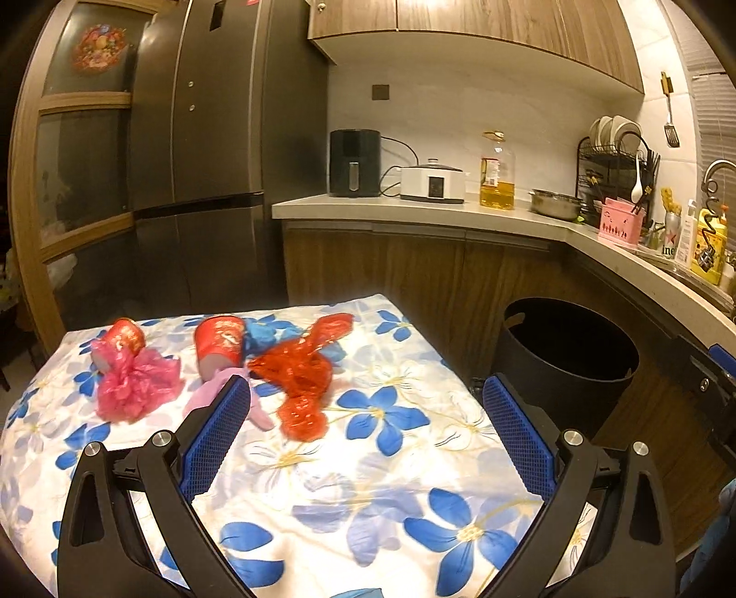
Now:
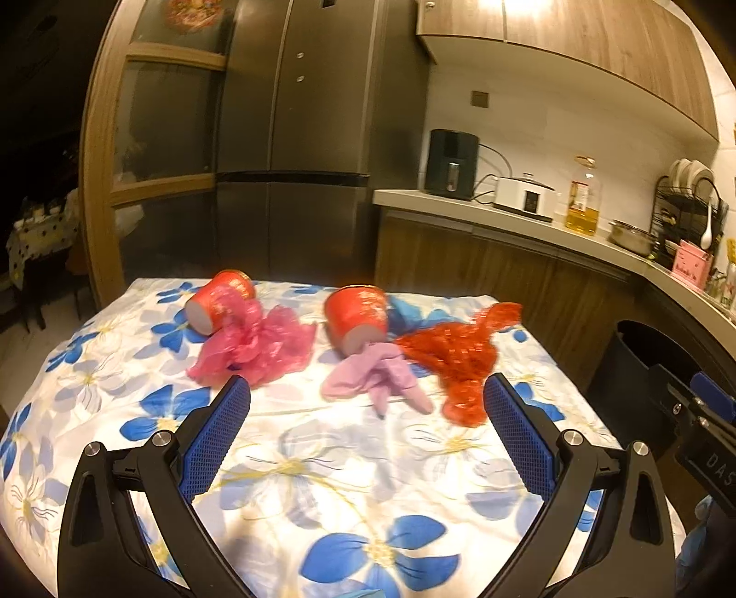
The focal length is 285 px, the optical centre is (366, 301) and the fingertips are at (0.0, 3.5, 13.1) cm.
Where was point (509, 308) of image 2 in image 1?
[339, 320]
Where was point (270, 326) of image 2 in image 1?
[139, 366]
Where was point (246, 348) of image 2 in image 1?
[120, 388]
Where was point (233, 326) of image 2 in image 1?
[110, 371]
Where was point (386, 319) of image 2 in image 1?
[235, 345]
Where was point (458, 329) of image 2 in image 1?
[293, 347]
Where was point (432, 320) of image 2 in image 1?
[284, 338]
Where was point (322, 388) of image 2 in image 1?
[183, 414]
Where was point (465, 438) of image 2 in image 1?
[299, 453]
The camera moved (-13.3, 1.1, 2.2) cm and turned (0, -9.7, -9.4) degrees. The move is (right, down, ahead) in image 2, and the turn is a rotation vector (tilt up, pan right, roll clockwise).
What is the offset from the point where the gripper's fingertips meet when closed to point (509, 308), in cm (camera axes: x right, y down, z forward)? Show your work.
Match in image 1: (339, 320)
Lens distortion: too large to triangulate
Depth: about 27.2 cm
Right of the camera: about 15.1 cm
Down from the camera: about 0.8 cm
From the fingertips = (right, down, depth) - fingertips = (15.1, 0.8, 27.2) - (0.0, 3.5, 13.1) = (15.1, -2.7, 14.1) cm
If I closed now, would that point be between the fingertips? no
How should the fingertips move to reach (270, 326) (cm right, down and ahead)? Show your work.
Match in image 1: (139, 366)
Lens distortion: too large to triangulate
Depth: about 26.3 cm
Right of the camera: about -9.2 cm
Down from the camera: about 2.4 cm
From the fingertips = (right, down, depth) - fingertips = (-9.2, 2.4, 26.3) - (0.0, 3.5, 13.1) = (-9.2, -1.1, 13.2) cm
If I closed now, would that point be between the fingertips? no
